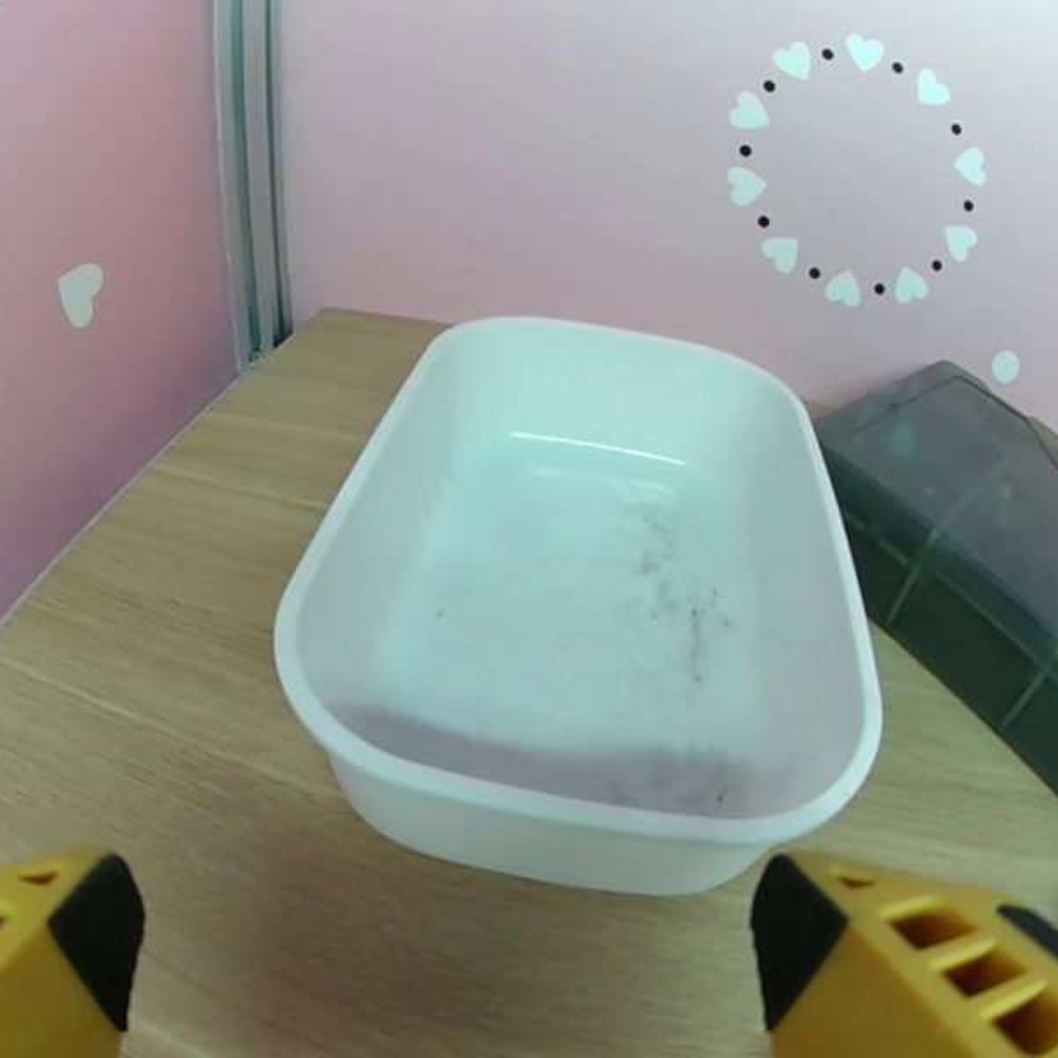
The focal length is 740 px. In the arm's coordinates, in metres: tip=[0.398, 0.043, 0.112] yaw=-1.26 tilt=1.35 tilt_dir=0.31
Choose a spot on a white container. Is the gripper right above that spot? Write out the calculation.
White container: at (573, 637)
Spot straight below the gripper: (439, 1039)
Offset right in the picture ≈ 0.050 m
Offset up in the picture ≈ 0.145 m
Picture right, in the arm's axes = (cos(yaw), sin(yaw)) = (cos(-1.26), sin(-1.26)) = (0.306, -0.952)
Picture up, in the arm's axes = (-sin(yaw), cos(yaw)) = (0.952, 0.306)
Move = offset right · picture right + offset up · picture up = 0.050 · (0.306, -0.952) + 0.145 · (0.952, 0.306) = (0.153, -0.003) m
New position = tip + move = (0.398, 0.043) + (0.153, -0.003) = (0.551, 0.040) m
Distance to move = √(0.153² + (-0.003)²) = 0.153 m
Lined up (within 0.02 m)? 0.153 ≥ 0.02, so no
